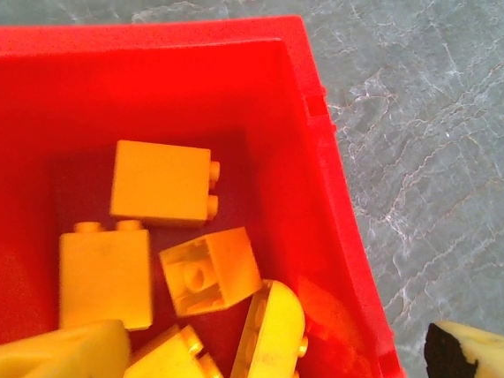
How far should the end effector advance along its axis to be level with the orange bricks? 2.5 in
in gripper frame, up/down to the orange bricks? Up 0.8 in
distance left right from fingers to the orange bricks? Left 1.8 in
